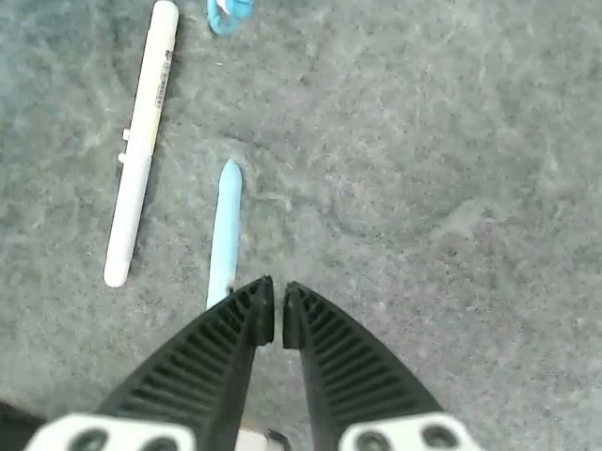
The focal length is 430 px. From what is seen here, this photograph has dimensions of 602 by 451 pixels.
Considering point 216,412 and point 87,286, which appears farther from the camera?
point 87,286

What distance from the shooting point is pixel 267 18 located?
206 mm

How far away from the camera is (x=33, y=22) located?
0.202 metres

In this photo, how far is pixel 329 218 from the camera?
22.9 cm

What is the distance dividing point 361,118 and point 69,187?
15.4cm

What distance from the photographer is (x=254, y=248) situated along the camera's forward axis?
0.756 ft

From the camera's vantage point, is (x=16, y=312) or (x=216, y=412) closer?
(x=216, y=412)

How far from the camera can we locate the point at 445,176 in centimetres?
22.8

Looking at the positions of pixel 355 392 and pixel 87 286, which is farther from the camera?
pixel 87 286

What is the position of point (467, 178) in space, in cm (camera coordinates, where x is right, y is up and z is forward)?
(9.1, 2.3, 22.8)

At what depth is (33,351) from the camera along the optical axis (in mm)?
239

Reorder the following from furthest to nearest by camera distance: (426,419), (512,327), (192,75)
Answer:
1. (512,327)
2. (192,75)
3. (426,419)

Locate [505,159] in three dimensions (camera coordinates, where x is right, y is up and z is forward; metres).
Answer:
(0.110, 0.033, 0.227)

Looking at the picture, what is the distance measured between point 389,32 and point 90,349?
0.761ft

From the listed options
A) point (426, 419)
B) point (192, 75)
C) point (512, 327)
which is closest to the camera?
point (426, 419)

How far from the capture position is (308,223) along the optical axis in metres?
0.229

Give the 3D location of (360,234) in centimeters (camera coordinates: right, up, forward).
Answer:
(3.5, -0.7, 23.1)

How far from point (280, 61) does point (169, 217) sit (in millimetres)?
98

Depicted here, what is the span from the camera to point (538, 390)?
0.848ft

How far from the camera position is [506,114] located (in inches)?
8.74

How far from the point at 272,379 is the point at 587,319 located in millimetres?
187

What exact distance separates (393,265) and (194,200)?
11.4cm

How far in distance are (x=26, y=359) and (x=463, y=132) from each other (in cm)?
26.9
